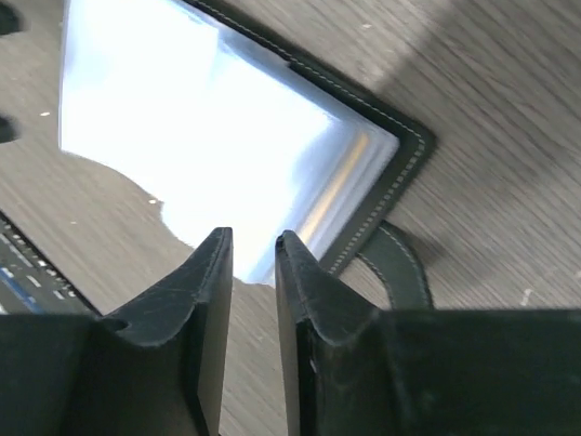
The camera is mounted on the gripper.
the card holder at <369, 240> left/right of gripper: right
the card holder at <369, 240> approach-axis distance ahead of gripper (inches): 0.7
